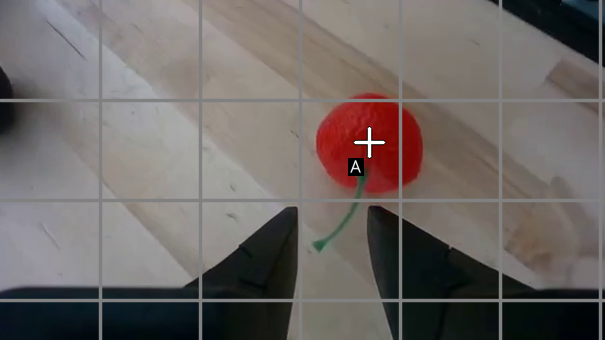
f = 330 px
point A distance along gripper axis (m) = 0.011
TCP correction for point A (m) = 0.012 to the right, then 0.023 up
